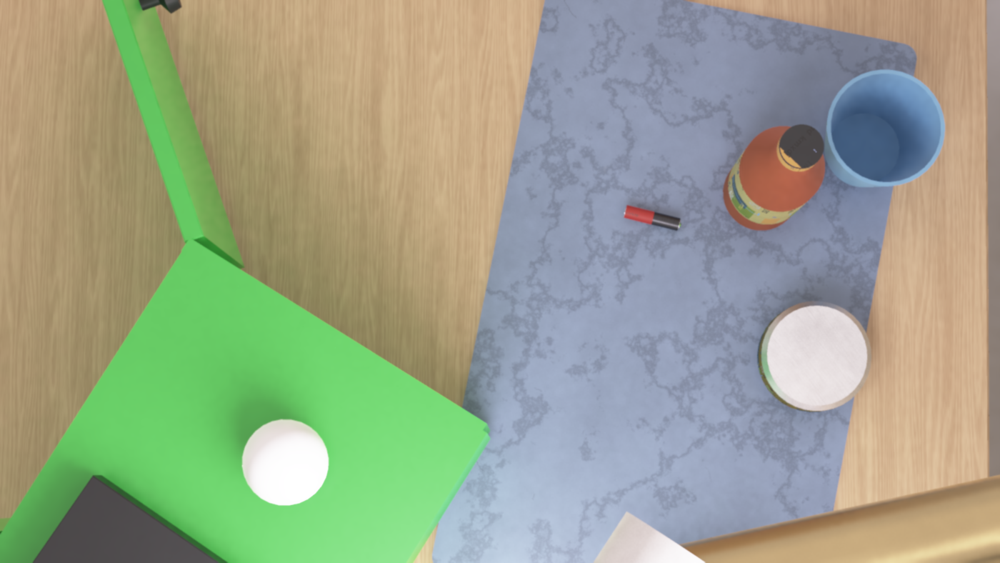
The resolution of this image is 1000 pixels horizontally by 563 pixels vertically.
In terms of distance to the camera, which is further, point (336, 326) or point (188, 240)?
point (336, 326)

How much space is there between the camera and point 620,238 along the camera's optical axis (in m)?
1.60

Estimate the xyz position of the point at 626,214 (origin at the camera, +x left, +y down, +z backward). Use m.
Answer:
(-0.100, -0.053, -1.597)

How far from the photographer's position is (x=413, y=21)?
1.62m

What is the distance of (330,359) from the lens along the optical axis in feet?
4.53

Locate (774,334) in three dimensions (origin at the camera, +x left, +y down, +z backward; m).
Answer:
(-0.212, 0.040, -1.562)

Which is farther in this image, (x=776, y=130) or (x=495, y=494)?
(x=495, y=494)

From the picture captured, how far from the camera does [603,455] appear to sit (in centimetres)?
158.9

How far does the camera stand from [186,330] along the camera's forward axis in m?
1.38

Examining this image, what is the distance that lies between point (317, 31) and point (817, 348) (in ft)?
1.54

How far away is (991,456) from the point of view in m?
2.43

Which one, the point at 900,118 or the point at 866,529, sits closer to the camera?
the point at 866,529

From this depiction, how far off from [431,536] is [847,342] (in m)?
0.36

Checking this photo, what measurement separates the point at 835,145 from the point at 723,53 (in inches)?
4.53

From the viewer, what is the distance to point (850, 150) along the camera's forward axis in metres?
1.61

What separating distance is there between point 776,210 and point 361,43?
14.55 inches

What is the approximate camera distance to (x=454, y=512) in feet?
5.20

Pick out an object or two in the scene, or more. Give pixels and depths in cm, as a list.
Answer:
- battery [652, 218]: 159.6 cm
- bottle [775, 176]: 143.3 cm
